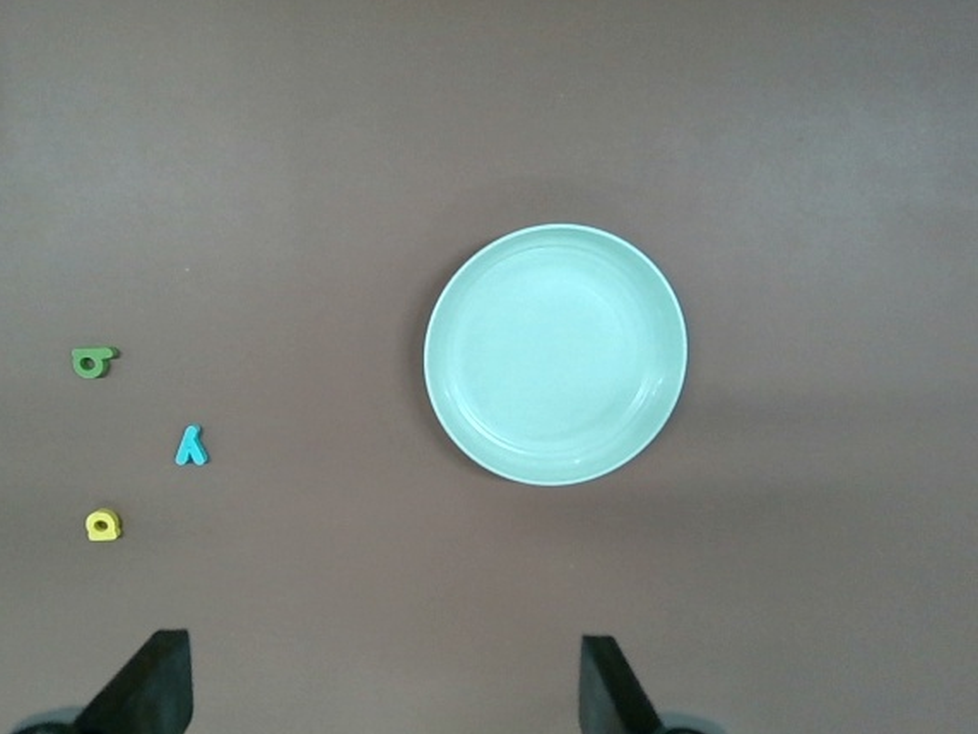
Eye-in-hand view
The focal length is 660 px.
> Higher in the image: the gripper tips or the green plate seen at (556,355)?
the green plate seen at (556,355)
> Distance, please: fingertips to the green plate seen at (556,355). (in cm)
39
